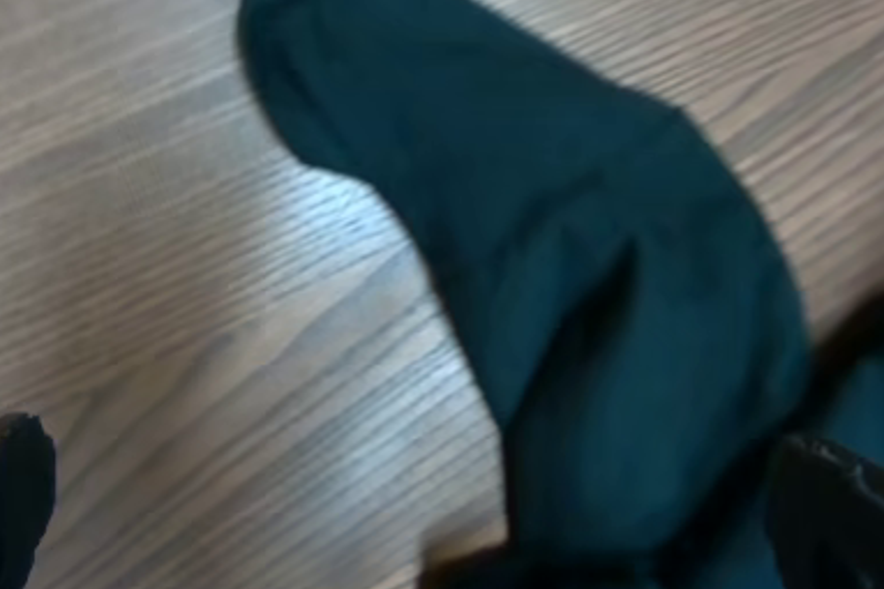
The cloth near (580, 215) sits 21.7 centimetres from the gripper's fingertips.
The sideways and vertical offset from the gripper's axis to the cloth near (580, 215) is 6.6 centimetres to the right and 6.9 centimetres down.
